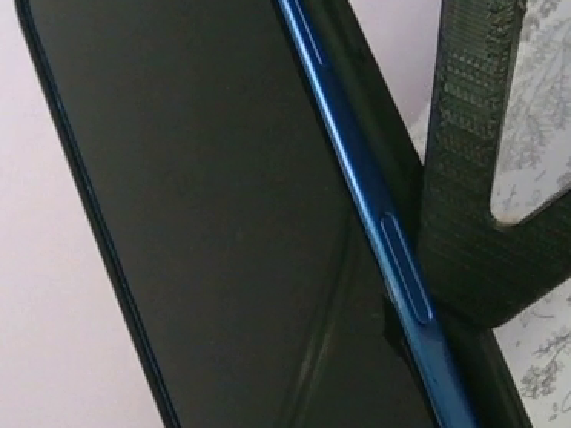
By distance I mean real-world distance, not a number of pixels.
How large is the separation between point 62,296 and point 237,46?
1.159ft

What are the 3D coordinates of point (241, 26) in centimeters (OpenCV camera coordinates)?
(-0.7, -2.9, 10.8)

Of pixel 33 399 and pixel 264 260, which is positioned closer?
pixel 264 260

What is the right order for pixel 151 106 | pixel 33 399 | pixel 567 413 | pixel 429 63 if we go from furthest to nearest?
1. pixel 429 63
2. pixel 33 399
3. pixel 567 413
4. pixel 151 106

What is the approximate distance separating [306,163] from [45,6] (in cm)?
7.5

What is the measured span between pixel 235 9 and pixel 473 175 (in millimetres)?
45

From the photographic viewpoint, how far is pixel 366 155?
3.93 inches

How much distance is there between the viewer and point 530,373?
0.333 meters

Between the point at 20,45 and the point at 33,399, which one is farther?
the point at 33,399

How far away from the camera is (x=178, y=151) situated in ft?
0.399

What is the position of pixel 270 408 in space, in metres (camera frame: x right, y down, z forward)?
(-0.003, 0.035, 0.118)

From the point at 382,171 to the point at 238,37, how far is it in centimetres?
3.2

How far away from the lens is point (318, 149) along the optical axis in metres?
0.102

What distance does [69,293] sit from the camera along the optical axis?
0.426 metres

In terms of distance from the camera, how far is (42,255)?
41.4cm

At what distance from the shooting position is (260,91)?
10.8cm

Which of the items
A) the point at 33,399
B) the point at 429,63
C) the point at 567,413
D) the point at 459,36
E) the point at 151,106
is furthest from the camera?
the point at 429,63

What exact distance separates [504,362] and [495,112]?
1.43 inches

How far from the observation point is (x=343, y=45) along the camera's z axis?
10.3cm

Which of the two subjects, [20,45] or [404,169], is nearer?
[404,169]

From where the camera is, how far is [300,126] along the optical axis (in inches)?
4.08

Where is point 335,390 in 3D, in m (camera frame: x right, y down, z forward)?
(0.008, 0.029, 0.108)
